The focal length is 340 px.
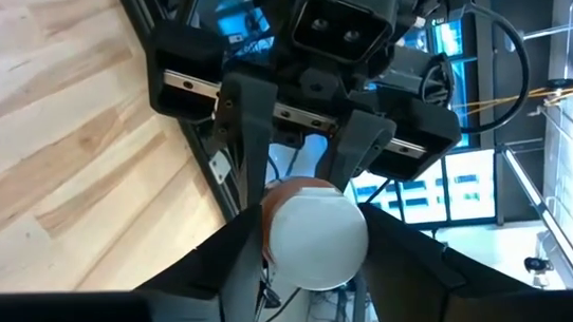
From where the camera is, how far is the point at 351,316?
3.303 metres

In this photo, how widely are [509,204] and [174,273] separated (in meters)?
4.767

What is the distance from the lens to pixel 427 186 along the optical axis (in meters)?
4.338

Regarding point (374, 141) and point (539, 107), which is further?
point (539, 107)

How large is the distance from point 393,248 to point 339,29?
0.442ft

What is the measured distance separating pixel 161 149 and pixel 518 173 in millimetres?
4235

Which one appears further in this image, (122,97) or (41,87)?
(122,97)

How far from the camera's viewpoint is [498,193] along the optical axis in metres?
4.032

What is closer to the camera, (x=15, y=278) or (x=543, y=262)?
(x=15, y=278)

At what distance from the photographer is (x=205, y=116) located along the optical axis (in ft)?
0.746

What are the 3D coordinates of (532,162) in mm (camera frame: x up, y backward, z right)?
(-13, -3868, 2770)

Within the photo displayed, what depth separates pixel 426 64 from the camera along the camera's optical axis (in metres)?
0.401

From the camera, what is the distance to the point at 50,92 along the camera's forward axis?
373mm

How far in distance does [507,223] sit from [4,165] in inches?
188.37

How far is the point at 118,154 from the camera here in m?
0.451

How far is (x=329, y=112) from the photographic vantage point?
210 mm

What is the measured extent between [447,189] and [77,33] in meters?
4.473

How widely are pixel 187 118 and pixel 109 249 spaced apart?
0.279 m

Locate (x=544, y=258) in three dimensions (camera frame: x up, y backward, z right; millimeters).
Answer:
(-1110, -3897, 2944)

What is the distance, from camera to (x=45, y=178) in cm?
35.6

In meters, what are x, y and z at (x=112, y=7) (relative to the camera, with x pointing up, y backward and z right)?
(0.214, -0.478, -0.243)

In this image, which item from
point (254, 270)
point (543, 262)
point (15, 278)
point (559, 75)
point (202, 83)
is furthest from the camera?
point (543, 262)

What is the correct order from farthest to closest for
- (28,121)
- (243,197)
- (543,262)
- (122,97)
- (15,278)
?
(543,262) → (122,97) → (28,121) → (15,278) → (243,197)
